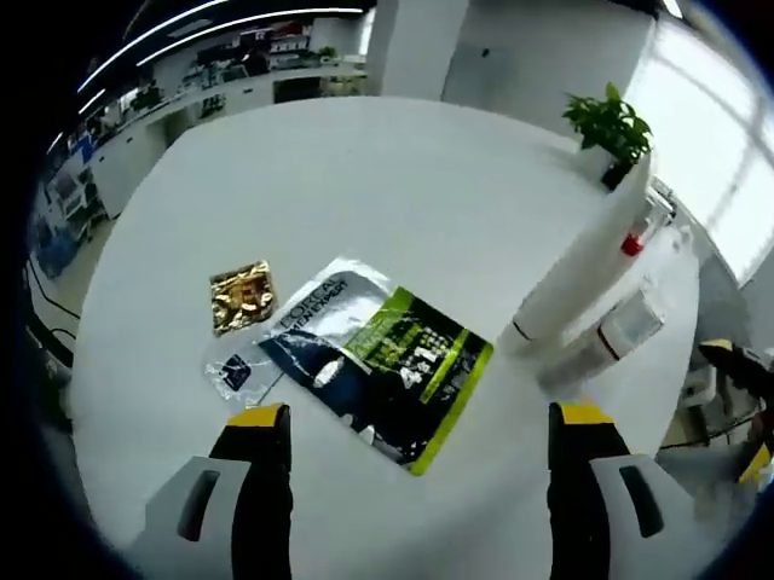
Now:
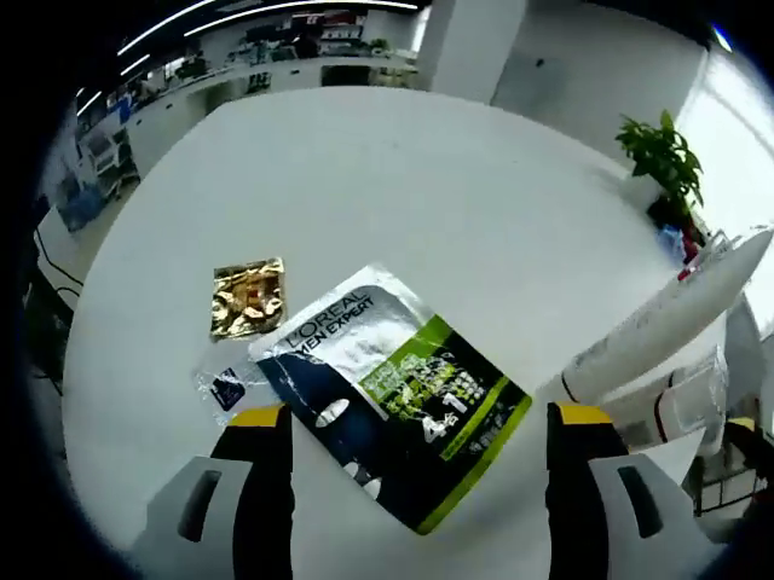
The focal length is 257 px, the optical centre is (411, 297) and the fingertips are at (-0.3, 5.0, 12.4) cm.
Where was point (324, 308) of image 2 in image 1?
[308, 294]
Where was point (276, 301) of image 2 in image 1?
[267, 295]
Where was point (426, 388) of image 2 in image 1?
[399, 345]
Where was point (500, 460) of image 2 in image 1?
[473, 401]
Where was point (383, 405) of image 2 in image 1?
[366, 362]
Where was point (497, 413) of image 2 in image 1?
[464, 360]
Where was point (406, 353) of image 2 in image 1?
[379, 319]
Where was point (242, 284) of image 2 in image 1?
[236, 286]
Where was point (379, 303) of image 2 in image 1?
[352, 284]
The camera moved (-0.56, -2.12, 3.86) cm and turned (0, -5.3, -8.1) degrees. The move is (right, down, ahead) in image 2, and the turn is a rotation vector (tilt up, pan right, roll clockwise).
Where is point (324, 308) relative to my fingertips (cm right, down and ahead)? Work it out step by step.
Same point in image 1: (308, 294)
Lens distortion: too large to triangulate
Depth by eye ≈ 17.1 cm
Right of the camera ≈ -6.1 cm
Down from the camera ≈ 0.8 cm
Offset = (right, down, depth) - fingertips = (-6.1, 0.8, 17.1) - (-0.3, 5.0, 12.4) = (-5.8, -4.2, 4.7) cm
Would the fingertips close on that exact spot? no
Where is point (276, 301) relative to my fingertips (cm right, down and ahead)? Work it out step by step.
Same point in image 1: (267, 295)
Lens distortion: too large to triangulate
Depth by eye ≈ 16.7 cm
Right of the camera ≈ -9.8 cm
Down from the camera ≈ 0.3 cm
Offset = (right, down, depth) - fingertips = (-9.8, 0.3, 16.7) - (-0.3, 5.0, 12.4) = (-9.5, -4.7, 4.3) cm
Would the fingertips close on that exact spot? no
